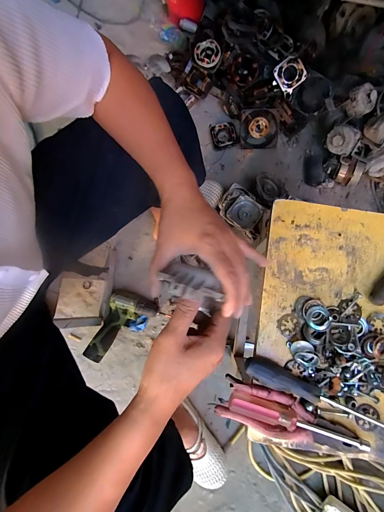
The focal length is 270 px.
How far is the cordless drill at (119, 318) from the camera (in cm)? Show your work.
Opposite edges: (132, 291), (97, 363)
Actual size ≈ 22.2 cm
Size in the image = sqrt((132 - 97)^2 + (363 - 291)^2) = 80 px
Depth = focal length * actual size / size in the image = 270 * 22.2 / 80 = 74.9 cm
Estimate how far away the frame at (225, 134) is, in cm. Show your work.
Opposite edges: (211, 140), (237, 133)
Actual size ≈ 9.0 cm
Size in the image = sqrt((237 - 211)^2 + (140 - 133)^2) = 27 px
Depth = focal length * actual size / size in the image = 270 * 9.0 / 27 = 90.0 cm
